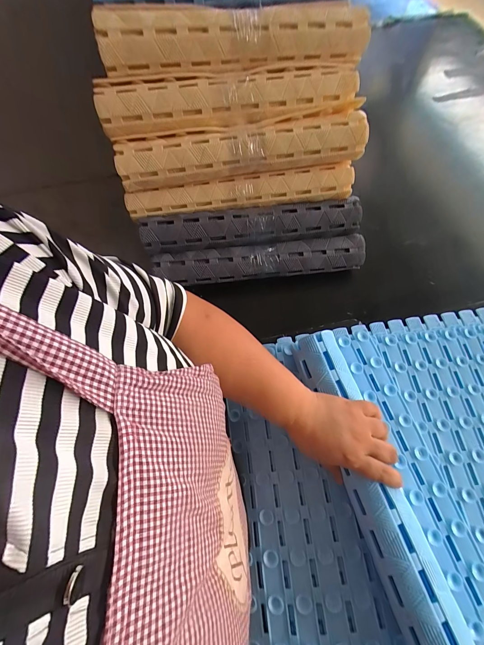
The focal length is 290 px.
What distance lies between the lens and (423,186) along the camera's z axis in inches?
24.33

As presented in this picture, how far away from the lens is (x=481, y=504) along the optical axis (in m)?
0.392

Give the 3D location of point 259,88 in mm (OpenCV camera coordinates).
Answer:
(26, -353, 429)

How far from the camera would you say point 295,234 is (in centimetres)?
52.9

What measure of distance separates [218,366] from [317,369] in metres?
0.154

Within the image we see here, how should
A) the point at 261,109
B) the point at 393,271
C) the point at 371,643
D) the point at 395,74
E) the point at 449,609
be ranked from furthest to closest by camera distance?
the point at 395,74
the point at 393,271
the point at 261,109
the point at 371,643
the point at 449,609

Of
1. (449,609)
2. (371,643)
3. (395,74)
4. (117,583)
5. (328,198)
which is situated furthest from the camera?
(395,74)

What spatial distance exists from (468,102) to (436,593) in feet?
3.766

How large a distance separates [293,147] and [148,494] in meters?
0.478

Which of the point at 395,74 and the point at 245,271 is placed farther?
the point at 395,74

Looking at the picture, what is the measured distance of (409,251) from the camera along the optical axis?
60.9 cm

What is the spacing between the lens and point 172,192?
1.616 feet

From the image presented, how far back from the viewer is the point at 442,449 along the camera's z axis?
419 mm

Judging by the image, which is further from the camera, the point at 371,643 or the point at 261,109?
the point at 261,109

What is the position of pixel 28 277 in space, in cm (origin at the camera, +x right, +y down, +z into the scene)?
(-12.9, -2.7, 17.2)

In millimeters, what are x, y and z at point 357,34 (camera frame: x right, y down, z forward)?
(173, -433, 428)

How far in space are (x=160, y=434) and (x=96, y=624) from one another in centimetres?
9.2

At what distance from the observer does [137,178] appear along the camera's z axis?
0.453m

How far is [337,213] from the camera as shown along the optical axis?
1.688 ft

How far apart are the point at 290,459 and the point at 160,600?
0.285m

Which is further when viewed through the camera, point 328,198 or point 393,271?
point 393,271

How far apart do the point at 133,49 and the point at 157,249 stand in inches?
10.61

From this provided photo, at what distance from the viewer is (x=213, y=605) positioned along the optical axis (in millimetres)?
197
